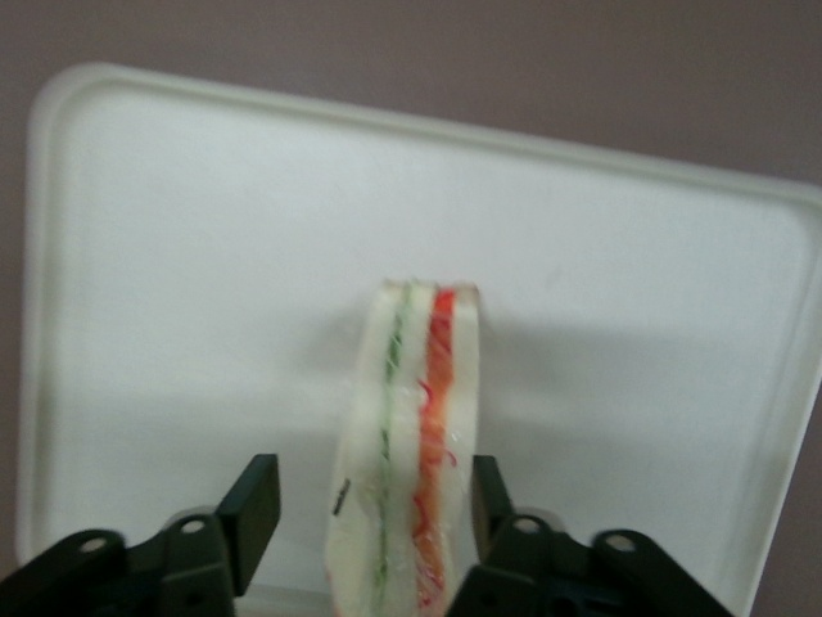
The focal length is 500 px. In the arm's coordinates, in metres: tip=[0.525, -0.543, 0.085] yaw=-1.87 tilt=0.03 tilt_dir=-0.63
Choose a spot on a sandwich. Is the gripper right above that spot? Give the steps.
Sandwich: pixel (411, 424)
Spot straight below the gripper: (381, 440)
Offset right in the image ≈ 0.012 m
Offset up in the image ≈ 0.006 m
Image right, in the arm's axes = (cos(yaw), sin(yaw)) = (cos(-1.87), sin(-1.87)) = (-0.295, -0.956)
Image up, in the arm's axes = (-sin(yaw), cos(yaw)) = (0.956, -0.295)
Move = offset right × image right + offset up × image up = 0.012 × (-0.295, -0.956) + 0.006 × (0.956, -0.295) = (0.002, -0.013) m
Goal = tip + move = (0.525, -0.543) + (0.002, -0.013) = (0.527, -0.556) m
Length of the move = √(0.002² + (-0.013)²) = 0.013 m
Lined up (within 0.02 m)? 0.013 < 0.02, so yes
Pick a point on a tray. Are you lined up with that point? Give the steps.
Tray: pixel (194, 256)
Spot straight below the gripper: (381, 440)
Offset right in the image ≈ -0.091 m
Offset up in the image ≈ 0.071 m
Image right, in the arm's axes = (cos(yaw), sin(yaw)) = (cos(-1.87), sin(-1.87)) = (-0.295, -0.956)
Image up, in the arm's axes = (-sin(yaw), cos(yaw)) = (0.956, -0.295)
Move = offset right × image right + offset up × image up = -0.091 × (-0.295, -0.956) + 0.071 × (0.956, -0.295) = (0.095, 0.066) m
Goal = tip + move = (0.525, -0.543) + (0.095, 0.066) = (0.620, -0.477) m
Length of the move = √(0.095² + 0.066²) = 0.116 m
Lined up (within 0.02 m)? 0.116 ≥ 0.02, so no
